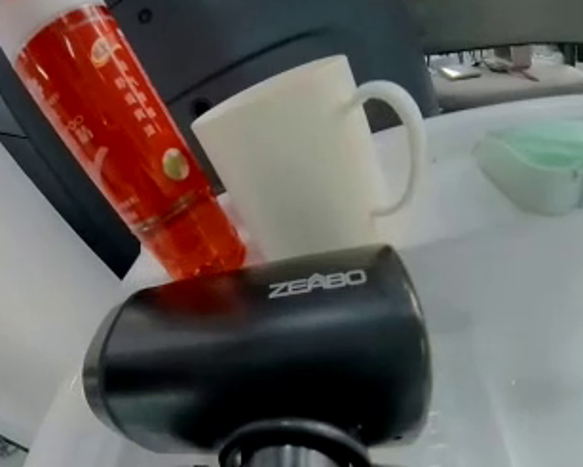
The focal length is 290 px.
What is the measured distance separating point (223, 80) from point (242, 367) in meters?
0.314

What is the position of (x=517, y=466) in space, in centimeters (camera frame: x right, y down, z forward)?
(9.9, 8.9, 7.5)

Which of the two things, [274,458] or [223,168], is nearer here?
[274,458]

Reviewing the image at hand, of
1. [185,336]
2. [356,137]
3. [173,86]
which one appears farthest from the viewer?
[173,86]

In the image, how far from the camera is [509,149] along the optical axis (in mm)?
160

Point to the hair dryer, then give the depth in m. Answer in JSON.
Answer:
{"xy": [266, 348], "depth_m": 0.087}

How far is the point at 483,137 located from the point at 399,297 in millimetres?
155

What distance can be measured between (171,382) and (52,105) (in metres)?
0.147

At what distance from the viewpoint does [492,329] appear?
0.398ft

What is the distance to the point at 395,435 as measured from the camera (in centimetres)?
8.2

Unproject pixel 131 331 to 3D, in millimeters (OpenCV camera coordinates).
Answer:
(-62, 34, 97)

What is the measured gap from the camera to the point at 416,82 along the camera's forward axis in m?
0.362

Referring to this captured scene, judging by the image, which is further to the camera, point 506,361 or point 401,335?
point 506,361

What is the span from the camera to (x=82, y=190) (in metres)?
0.361

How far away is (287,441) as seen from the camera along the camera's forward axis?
74 millimetres

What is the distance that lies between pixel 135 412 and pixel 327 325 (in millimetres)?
81

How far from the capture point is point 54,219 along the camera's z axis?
0.340 m

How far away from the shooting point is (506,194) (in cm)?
15.0
